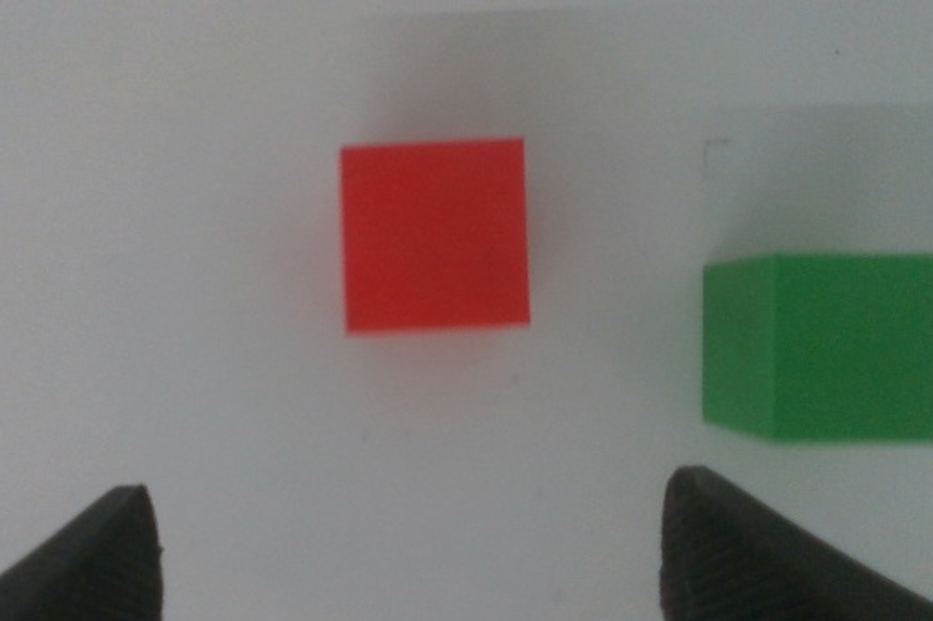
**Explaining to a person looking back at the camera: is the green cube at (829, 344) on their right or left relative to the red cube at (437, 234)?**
left

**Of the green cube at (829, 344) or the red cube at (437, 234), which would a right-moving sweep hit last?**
the green cube

